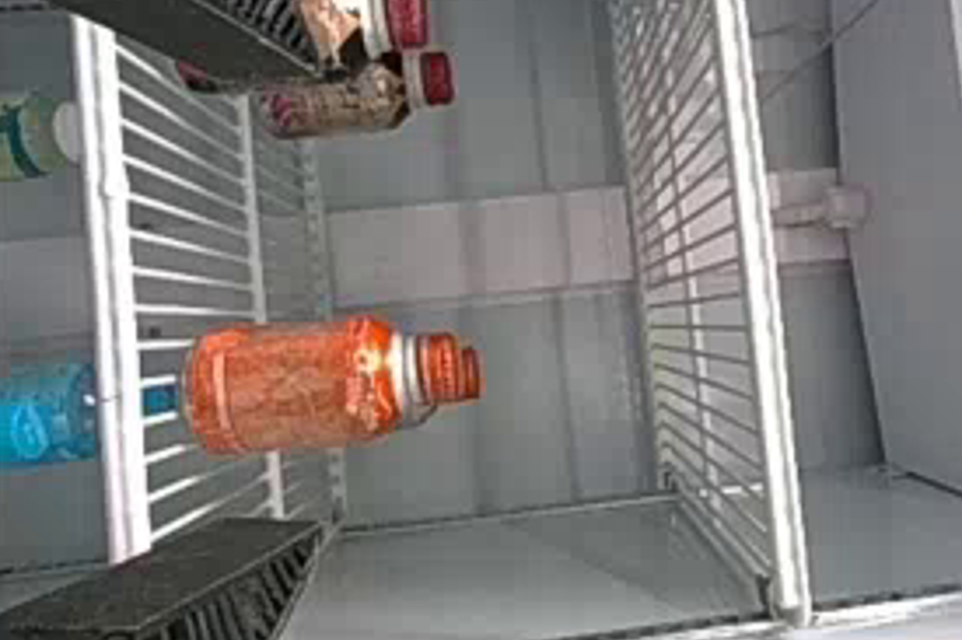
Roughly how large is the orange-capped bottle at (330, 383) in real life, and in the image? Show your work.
True span ≈ 14.4 cm
Edges: (183, 395), (479, 371)
Span in pixels = √((479 − 183)² + (395 − 371)²) = 297 px
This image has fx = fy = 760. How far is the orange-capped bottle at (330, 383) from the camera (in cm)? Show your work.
Depth = focal length × true span / span in pixels = 760 × 14.4 / 297 = 36.8 cm
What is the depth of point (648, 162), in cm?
60.2
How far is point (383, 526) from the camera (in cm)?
64.2
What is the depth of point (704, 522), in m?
0.53
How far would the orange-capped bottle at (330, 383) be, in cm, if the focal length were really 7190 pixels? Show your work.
Depth = focal length × true span / span in pixels = 7190 × 14.4 / 297 = 348.6 cm
